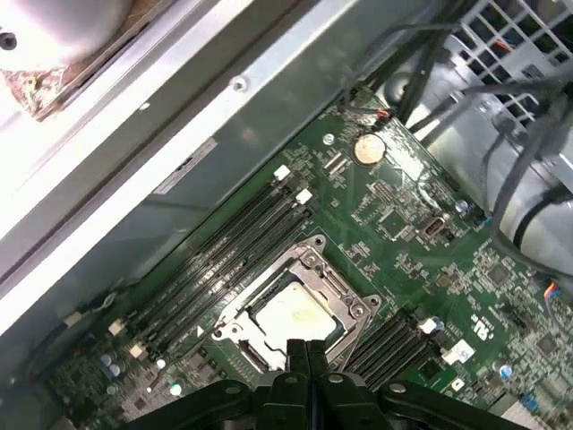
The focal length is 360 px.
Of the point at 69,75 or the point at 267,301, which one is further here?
the point at 69,75

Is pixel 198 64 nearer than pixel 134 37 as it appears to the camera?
Yes

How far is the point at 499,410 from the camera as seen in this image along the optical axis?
234mm

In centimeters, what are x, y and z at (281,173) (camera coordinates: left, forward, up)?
(0.2, 22.5, 2.9)

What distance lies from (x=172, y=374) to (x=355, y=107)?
22.2cm

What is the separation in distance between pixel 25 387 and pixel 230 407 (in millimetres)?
173

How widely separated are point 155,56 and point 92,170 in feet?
0.697

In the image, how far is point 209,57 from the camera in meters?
0.093

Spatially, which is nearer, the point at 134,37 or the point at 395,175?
the point at 395,175

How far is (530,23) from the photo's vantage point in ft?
0.608

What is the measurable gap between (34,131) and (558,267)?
40.2 cm

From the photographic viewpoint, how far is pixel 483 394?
24.0cm

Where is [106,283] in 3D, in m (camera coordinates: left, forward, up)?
(0.100, 0.198, -0.036)

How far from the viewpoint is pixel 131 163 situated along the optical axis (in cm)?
9.5

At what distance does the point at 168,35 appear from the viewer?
26.8 centimetres

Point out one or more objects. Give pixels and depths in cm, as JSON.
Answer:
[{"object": "cpu cover", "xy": [345, 300], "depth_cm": 23.9}]

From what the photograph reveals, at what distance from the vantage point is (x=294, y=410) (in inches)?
3.62

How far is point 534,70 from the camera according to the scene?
8.01 inches
